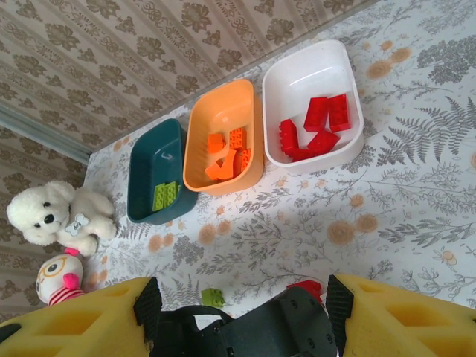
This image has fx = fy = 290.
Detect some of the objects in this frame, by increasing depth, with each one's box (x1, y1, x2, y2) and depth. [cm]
1. green toy block: [202, 288, 225, 308], 48.4 cm
2. red toy block: [329, 94, 351, 132], 49.4 cm
3. red toy block: [308, 130, 340, 155], 49.8 cm
4. red toy block: [289, 148, 317, 162], 50.7 cm
5. red toy block: [303, 97, 329, 132], 51.9 cm
6. red toy block: [280, 119, 299, 155], 52.5 cm
7. white plastic bin: [263, 40, 364, 174], 57.1 cm
8. orange toy block: [218, 149, 237, 180], 57.2 cm
9. orange toy block: [234, 152, 243, 177], 58.1 cm
10. orange toy block: [241, 149, 251, 172], 58.1 cm
11. orange toy block: [205, 161, 221, 181], 60.2 cm
12. orange toy block: [229, 128, 246, 150], 60.5 cm
13. white plush dog: [7, 181, 117, 256], 62.8 cm
14. orange toy block: [208, 133, 225, 153], 64.1 cm
15. striped plush toy: [36, 249, 84, 306], 67.1 cm
16. green toy block: [165, 181, 177, 207], 67.1 cm
17. green toy block: [152, 184, 166, 212], 67.4 cm
18. orange plastic bin: [184, 80, 263, 196], 68.1 cm
19. dark green plastic bin: [127, 119, 198, 225], 76.3 cm

